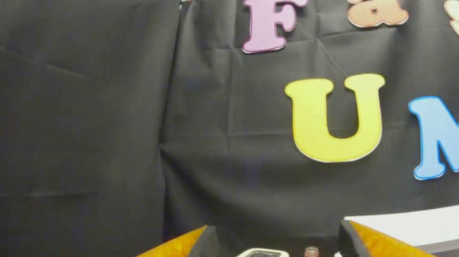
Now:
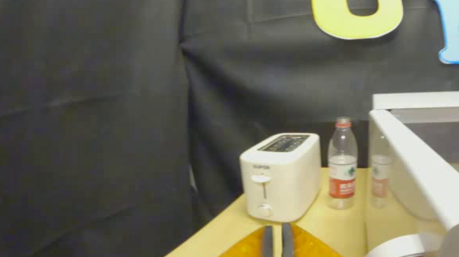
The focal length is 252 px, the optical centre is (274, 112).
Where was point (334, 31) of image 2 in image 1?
[312, 153]
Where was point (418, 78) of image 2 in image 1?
[390, 196]
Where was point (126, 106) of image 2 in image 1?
[105, 205]
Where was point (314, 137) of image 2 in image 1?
[284, 256]
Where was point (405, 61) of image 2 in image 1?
[380, 180]
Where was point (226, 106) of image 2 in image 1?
[201, 211]
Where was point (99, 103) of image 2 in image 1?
[79, 201]
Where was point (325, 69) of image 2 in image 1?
[300, 188]
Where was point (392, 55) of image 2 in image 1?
[367, 175]
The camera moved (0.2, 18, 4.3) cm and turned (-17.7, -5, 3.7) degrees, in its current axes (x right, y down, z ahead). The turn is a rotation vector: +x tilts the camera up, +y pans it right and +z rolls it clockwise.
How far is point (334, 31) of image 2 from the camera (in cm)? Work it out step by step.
In image 1: (312, 153)
Lens distortion: too large to triangulate
Depth: about 77.2 cm
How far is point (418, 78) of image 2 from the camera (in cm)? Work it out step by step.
In image 1: (390, 196)
Lens distortion: too large to triangulate
Depth: about 70.4 cm
